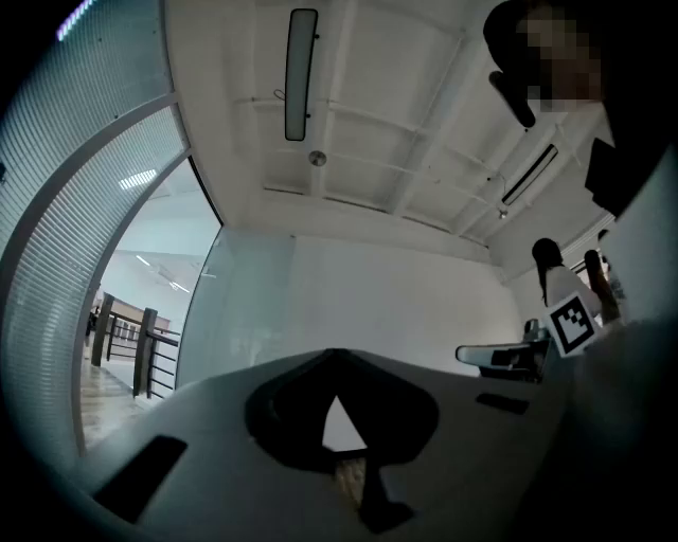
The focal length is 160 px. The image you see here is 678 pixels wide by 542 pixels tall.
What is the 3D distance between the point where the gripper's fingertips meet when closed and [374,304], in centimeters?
174.0

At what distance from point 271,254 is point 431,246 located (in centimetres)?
287.1

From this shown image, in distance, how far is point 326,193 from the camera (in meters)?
2.824

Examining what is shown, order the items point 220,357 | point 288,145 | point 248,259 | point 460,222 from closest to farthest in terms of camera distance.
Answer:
point 220,357, point 248,259, point 288,145, point 460,222

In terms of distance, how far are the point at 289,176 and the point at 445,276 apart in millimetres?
3117

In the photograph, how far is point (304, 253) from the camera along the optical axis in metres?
1.859

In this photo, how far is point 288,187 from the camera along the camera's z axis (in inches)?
107.61

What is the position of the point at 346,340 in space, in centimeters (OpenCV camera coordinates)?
(9.5, 70.6, 152.3)

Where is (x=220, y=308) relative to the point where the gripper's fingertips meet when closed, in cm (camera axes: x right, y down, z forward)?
(-107.3, 29.8, 114.1)

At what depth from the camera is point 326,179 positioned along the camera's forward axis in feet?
8.451

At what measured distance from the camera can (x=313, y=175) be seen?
2.355 m

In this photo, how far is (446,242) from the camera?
3.027 metres

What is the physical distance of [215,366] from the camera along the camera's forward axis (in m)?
1.039

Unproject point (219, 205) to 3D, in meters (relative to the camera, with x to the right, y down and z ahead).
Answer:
(-1.268, -0.696, 1.426)

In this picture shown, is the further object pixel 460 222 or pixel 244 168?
pixel 460 222

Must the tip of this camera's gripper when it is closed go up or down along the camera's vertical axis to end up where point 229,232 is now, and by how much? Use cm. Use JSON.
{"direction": "up", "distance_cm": 48.6}

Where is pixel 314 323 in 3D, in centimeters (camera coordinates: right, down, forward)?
(-23.2, 52.9, 152.9)

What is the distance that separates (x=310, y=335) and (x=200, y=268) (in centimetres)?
131.1

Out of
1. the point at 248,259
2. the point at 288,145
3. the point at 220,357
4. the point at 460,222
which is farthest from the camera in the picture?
the point at 460,222

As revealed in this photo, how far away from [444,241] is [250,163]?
3848 millimetres

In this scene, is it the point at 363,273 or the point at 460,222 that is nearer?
the point at 363,273

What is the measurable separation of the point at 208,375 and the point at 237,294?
0.776 metres

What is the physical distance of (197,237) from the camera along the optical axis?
2041mm

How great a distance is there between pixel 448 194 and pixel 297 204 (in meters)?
2.808

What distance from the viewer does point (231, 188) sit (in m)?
1.585

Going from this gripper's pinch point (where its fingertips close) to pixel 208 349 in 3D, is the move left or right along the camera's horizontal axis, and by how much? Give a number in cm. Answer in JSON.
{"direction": "left", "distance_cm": 112.9}

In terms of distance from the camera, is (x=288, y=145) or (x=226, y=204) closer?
(x=226, y=204)
